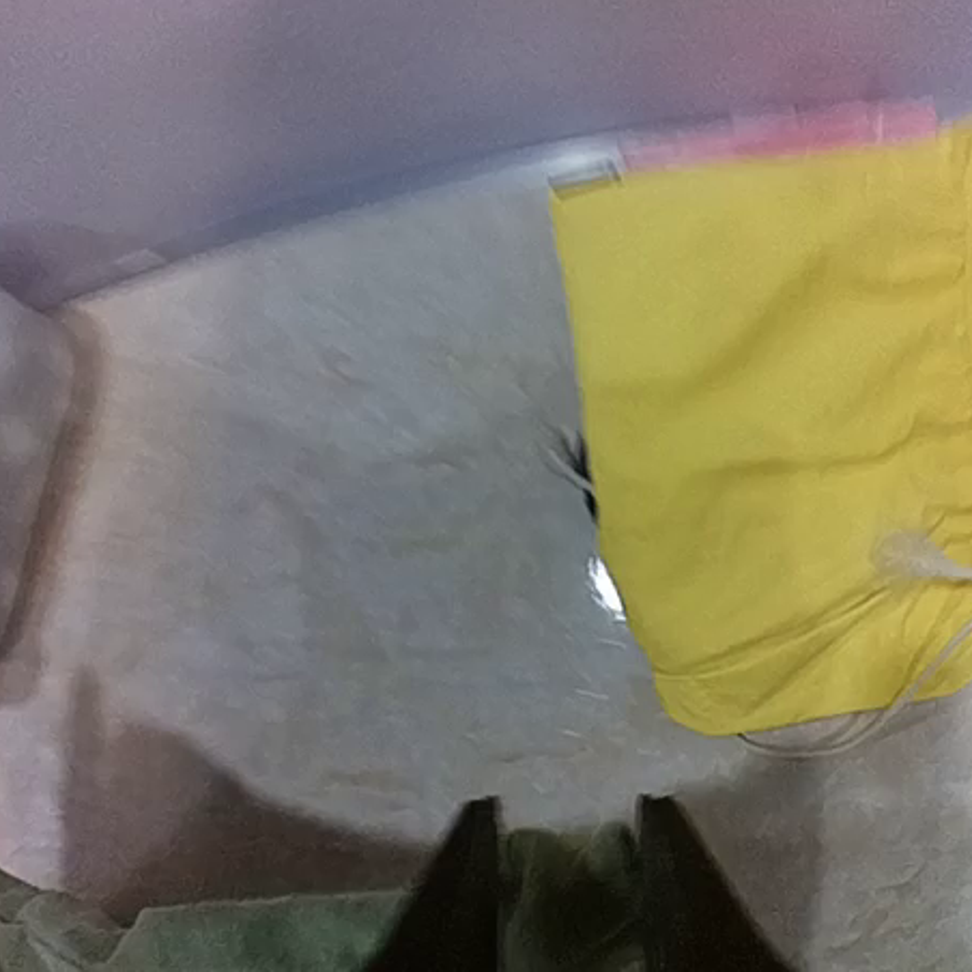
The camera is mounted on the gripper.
Increasing the gripper's distance from the white drawstring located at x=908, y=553 requires a lateral move to the left.
the location of the yellow garment located at x=841, y=349 relative to the white drawstring located at x=908, y=553, in camera left/right, up/down, forward/back: 1.9 centimetres left, 8.5 centimetres up and 2.6 centimetres forward
